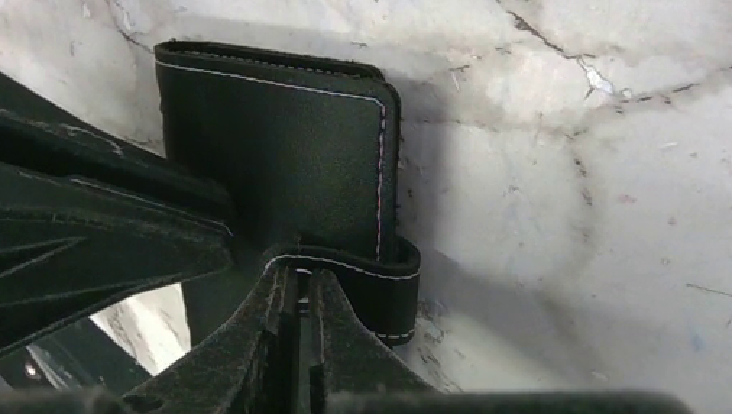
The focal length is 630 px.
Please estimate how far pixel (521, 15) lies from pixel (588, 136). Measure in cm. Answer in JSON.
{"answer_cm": 2.6}
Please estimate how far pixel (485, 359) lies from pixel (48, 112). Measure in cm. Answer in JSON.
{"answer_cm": 11.9}
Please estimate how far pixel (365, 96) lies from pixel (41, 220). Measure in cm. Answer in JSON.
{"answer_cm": 7.3}
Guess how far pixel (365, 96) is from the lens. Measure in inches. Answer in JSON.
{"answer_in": 5.2}
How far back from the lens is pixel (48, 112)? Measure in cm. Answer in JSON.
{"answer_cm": 14.1}
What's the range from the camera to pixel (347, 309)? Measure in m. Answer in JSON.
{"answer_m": 0.112}
